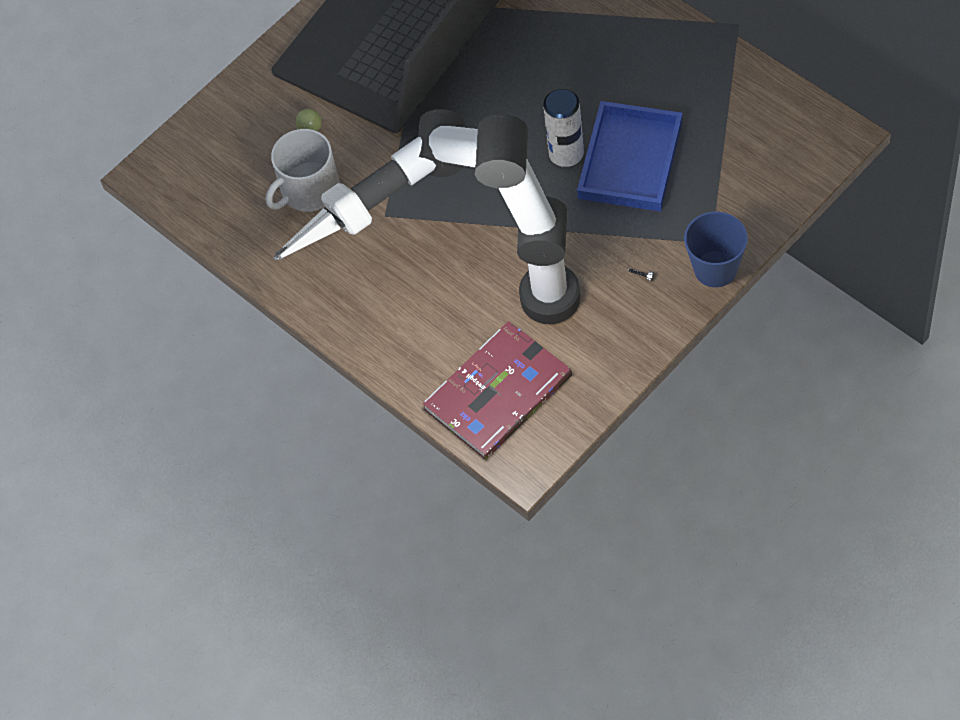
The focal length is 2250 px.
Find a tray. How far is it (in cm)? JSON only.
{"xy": [630, 156], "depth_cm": 338.2}
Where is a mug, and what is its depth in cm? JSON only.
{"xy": [302, 170], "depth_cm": 342.4}
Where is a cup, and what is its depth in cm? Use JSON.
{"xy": [715, 247], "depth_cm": 328.1}
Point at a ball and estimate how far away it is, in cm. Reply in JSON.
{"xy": [308, 120], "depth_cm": 342.8}
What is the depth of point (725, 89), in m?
3.430
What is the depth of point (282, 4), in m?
4.713
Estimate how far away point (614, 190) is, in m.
3.355
